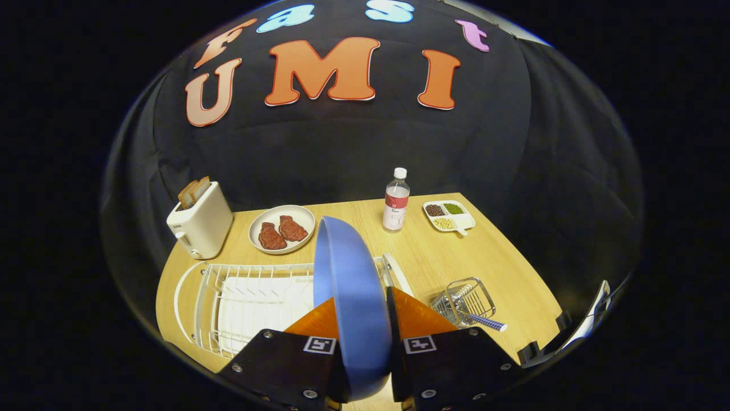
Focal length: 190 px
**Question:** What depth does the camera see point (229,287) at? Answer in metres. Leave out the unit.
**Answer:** 0.304

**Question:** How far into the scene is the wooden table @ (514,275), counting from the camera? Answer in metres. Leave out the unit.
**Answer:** 0.338

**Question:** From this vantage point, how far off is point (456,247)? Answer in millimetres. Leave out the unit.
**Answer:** 452

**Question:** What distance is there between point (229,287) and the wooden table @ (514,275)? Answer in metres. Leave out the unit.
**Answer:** 0.704

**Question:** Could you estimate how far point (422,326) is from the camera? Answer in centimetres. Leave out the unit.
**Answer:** 7.7

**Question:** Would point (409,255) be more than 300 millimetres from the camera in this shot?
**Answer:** Yes.

